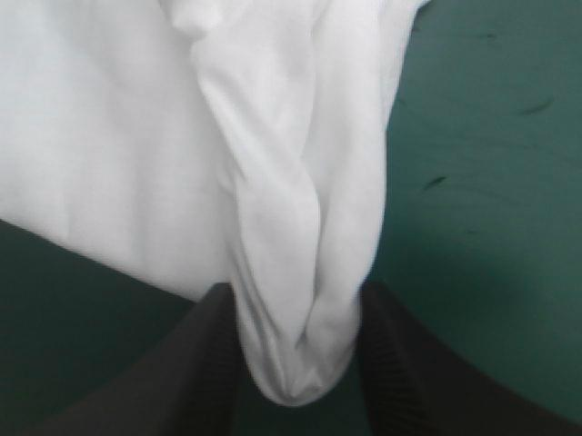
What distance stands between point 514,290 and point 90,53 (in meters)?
0.14

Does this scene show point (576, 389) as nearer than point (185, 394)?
No

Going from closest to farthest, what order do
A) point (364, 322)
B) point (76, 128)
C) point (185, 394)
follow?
point (185, 394), point (364, 322), point (76, 128)

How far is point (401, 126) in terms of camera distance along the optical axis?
12.8 cm

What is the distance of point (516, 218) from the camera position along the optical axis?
12.6cm

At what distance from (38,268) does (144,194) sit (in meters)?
0.04

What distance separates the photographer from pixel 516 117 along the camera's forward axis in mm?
124

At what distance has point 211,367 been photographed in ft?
0.29

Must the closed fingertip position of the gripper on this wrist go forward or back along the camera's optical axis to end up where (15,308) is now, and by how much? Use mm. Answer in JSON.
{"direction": "forward", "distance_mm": 26}

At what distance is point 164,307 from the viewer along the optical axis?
14.1 cm

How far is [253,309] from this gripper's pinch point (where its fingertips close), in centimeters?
1.2

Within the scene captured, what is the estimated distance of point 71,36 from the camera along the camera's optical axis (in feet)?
0.45

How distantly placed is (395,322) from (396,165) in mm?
51

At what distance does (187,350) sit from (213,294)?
25mm

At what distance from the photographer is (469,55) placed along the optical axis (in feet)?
0.41

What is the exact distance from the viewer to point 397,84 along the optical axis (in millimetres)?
128

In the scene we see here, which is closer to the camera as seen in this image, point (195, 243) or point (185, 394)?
point (185, 394)

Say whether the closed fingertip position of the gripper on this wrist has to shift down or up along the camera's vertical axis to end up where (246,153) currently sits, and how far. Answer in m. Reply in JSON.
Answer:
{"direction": "up", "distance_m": 0.044}

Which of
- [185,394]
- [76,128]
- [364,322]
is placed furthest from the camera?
[76,128]

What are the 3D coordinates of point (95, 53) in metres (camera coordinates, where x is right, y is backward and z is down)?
(-0.059, -0.137, -0.044)

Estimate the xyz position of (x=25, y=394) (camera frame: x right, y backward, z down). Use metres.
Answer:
(-0.089, -0.152, 0.066)

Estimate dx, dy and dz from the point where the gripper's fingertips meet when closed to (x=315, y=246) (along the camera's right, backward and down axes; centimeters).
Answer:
(0.6, -0.1, -1.8)

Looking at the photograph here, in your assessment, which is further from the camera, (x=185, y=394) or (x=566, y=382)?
(x=566, y=382)

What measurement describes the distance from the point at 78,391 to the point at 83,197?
0.06 metres

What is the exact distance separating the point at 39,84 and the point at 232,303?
0.306 ft

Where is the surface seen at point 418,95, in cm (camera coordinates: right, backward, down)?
(3.6, -12.7, -2.8)

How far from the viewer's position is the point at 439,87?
12.6 cm
